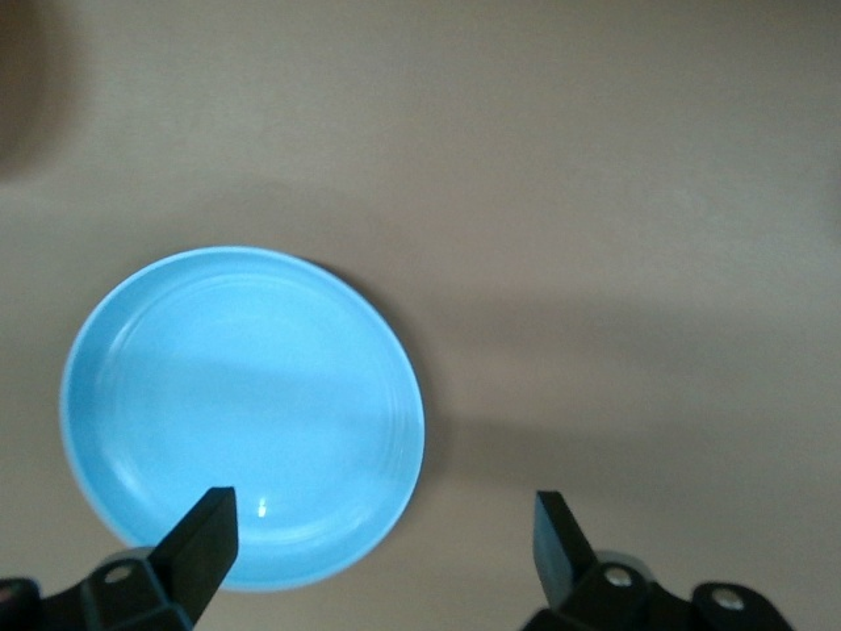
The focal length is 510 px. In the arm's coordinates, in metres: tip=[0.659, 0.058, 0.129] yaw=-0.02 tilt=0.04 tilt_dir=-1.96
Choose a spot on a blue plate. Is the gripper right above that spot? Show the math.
Blue plate: at (231, 367)
Going straight down, the gripper lands at: (405, 393)
Offset right in the picture ≈ -0.098 m
Offset up in the picture ≈ 0.013 m
Picture right, in the arm's axes = (cos(yaw), sin(yaw)) = (cos(-0.02), sin(-0.02)) = (1.000, -0.020)
Picture up, in the arm's axes = (-sin(yaw), cos(yaw)) = (0.020, 1.000)
Move = offset right * picture right + offset up * picture up = -0.098 * (1.000, -0.020) + 0.013 * (0.020, 1.000) = (-0.098, 0.015) m
Goal = tip + move = (0.659, 0.058) + (-0.098, 0.015) = (0.561, 0.073) m
Distance to move = sqrt((-0.098)^2 + 0.015^2) = 0.099 m
Lined up (within 0.02 m)? 0.099 >= 0.02, so no
